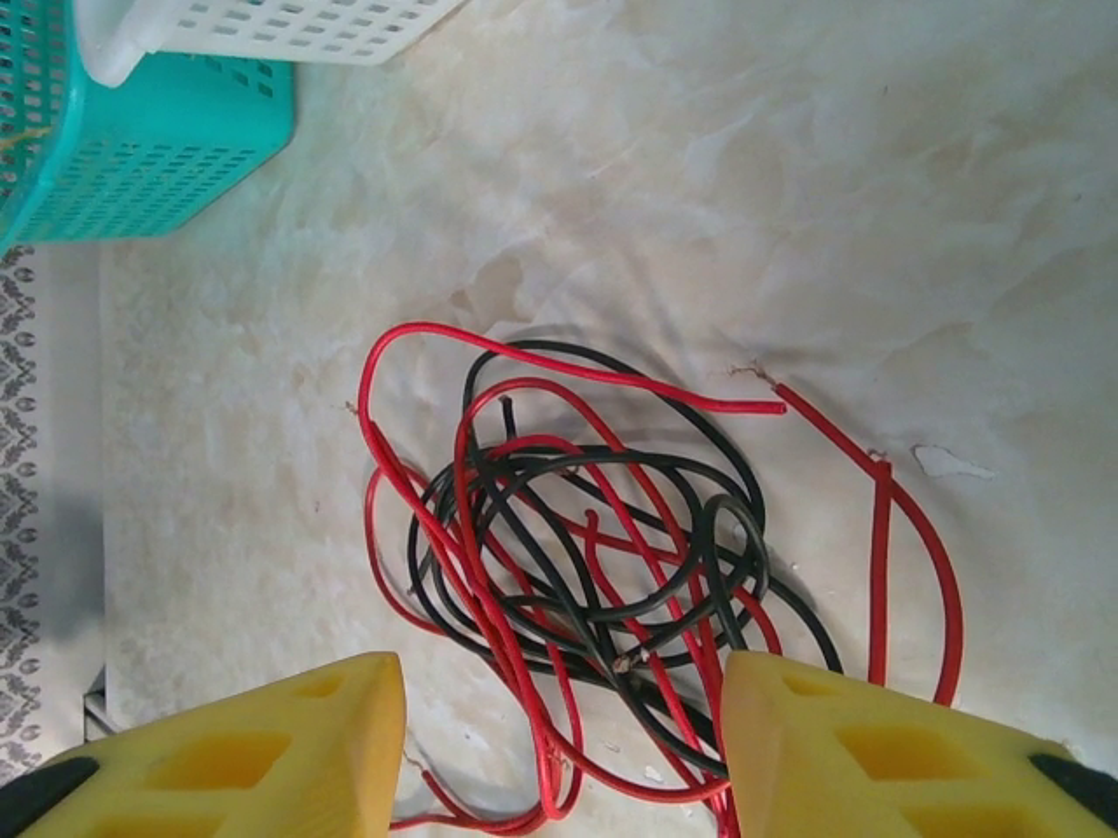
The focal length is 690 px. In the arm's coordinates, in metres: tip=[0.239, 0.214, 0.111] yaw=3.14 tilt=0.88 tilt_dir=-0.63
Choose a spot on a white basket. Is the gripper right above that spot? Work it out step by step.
White basket: pixel (117, 30)
Spot straight below the gripper: (850, 576)
Gap right in the picture ≈ -0.181 m
Gap up in the picture ≈ 0.163 m
Picture right, in the arm's axes = (cos(yaw), sin(yaw)) = (cos(3.14), sin(3.14)) = (-1.000, 0.002)
Picture up, in the arm's axes = (-sin(yaw), cos(yaw)) = (-0.002, -1.000)
Move = gap right × picture right + gap up × picture up = -0.181 × (-1.000, 0.002) + 0.163 × (-0.002, -1.000) = (0.181, -0.163) m
Goal = tip + move = (0.239, 0.214) + (0.181, -0.163) = (0.420, 0.051) m
Length of the move = √(0.181² + (-0.163)²) = 0.244 m
Lined up (within 0.02 m)? 0.244 ≥ 0.02, so no
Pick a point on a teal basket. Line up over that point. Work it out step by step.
Teal basket: pixel (123, 161)
Spot straight below the gripper: (850, 576)
Gap right in the picture ≈ -0.302 m
Gap up in the picture ≈ 0.165 m
Picture right, in the arm's axes = (cos(yaw), sin(yaw)) = (cos(3.14), sin(3.14)) = (-1.000, 0.002)
Picture up, in the arm's axes = (-sin(yaw), cos(yaw)) = (-0.002, -1.000)
Move = gap right × picture right + gap up × picture up = -0.302 × (-1.000, 0.002) + 0.165 × (-0.002, -1.000) = (0.302, -0.166) m
Goal = tip + move = (0.239, 0.214) + (0.302, -0.166) = (0.541, 0.048) m
Length of the move = √(0.302² + (-0.166)²) = 0.345 m
Lined up before moving (within 0.02 m)? 0.345 ≥ 0.02, so no
